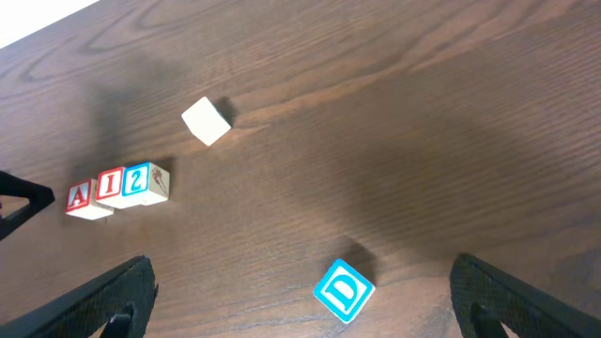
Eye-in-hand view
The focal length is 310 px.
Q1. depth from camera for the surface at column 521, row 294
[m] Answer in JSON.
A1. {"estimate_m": 0.068}

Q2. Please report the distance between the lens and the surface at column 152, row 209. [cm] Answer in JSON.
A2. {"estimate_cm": 30.1}

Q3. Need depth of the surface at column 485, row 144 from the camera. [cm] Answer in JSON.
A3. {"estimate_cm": 23.8}

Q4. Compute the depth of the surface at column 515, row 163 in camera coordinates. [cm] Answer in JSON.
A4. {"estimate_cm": 22.7}

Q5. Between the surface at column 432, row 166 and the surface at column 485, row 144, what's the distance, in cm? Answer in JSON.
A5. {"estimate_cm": 4.4}

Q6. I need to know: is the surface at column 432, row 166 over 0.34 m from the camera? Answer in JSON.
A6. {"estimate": false}

